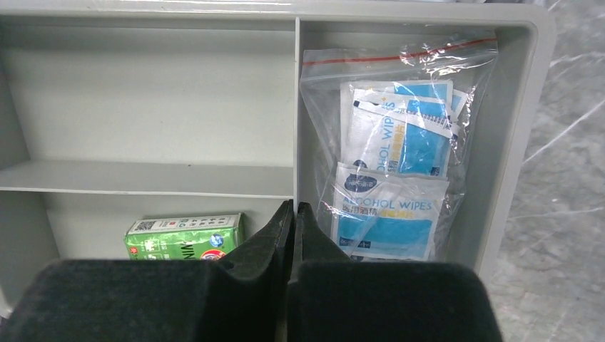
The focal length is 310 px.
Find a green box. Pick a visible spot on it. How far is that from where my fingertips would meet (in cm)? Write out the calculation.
Where the fingertips would meet: pixel (296, 208), depth ~ 14.9 cm
Green box: pixel (181, 235), depth ~ 15.1 cm
Forward = object depth - fingertip depth = 15.1 - 14.9 = 0.2 cm
Right of the fingertips ~ -5.6 cm
Down from the fingertips ~ 1.4 cm
Distance = sqrt(forward**2 + right**2 + down**2) = sqrt(0.2**2 + (-5.6)**2 + 1.4**2) = 5.8 cm
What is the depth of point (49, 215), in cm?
17.1
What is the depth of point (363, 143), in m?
0.136
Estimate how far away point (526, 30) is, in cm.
10.8
